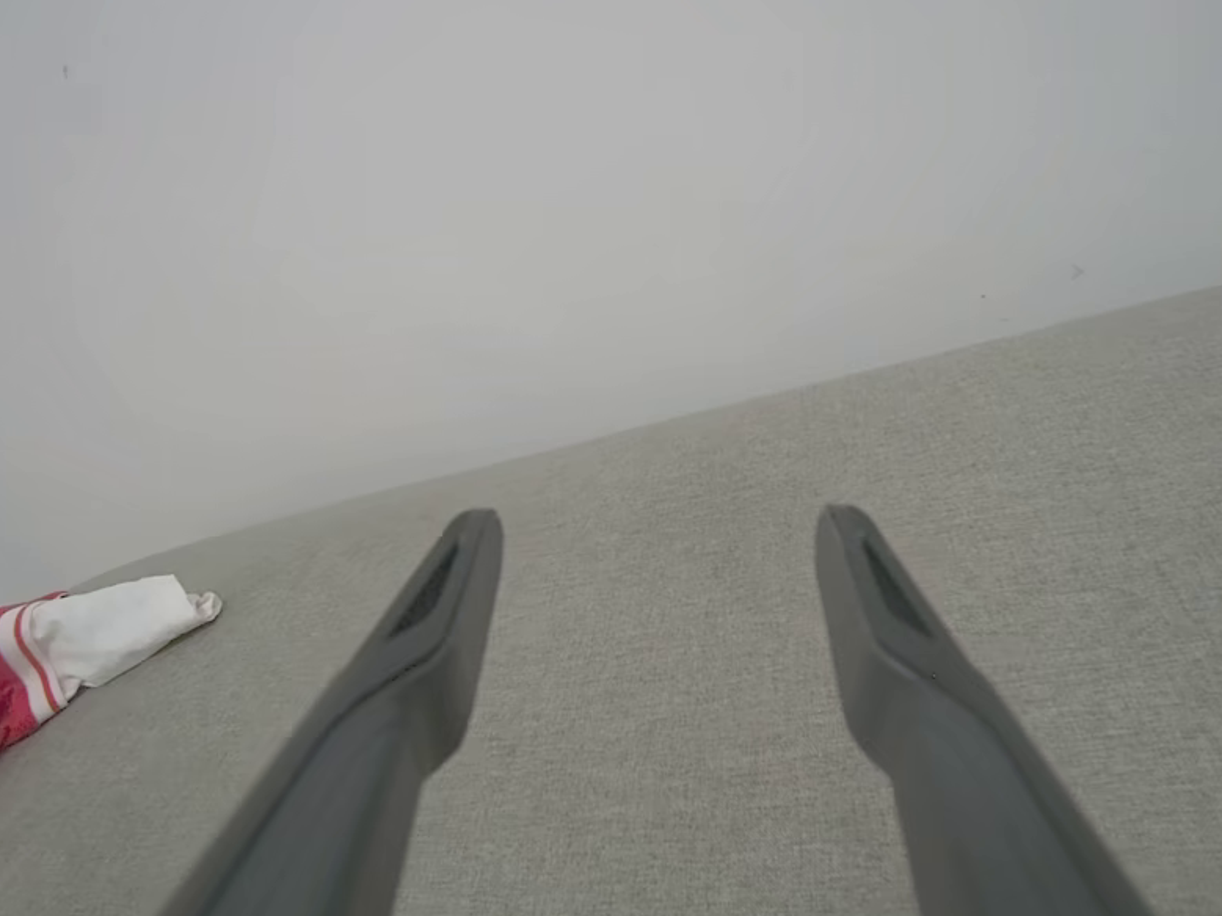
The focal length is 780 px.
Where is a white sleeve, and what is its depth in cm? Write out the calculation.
Pixel: (96, 631)
Edge pixels: (42, 657), (181, 588)
Apparent size = √((181 - 42)² + (657 - 588)²) = 155 px
Actual size ≈ 8.4 cm
Depth = focal length · actual size / apparent size = 780 · 8.4 / 155 = 42.3 cm
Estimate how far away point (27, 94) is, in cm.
58.7
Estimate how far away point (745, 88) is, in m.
0.532
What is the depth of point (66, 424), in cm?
75.0
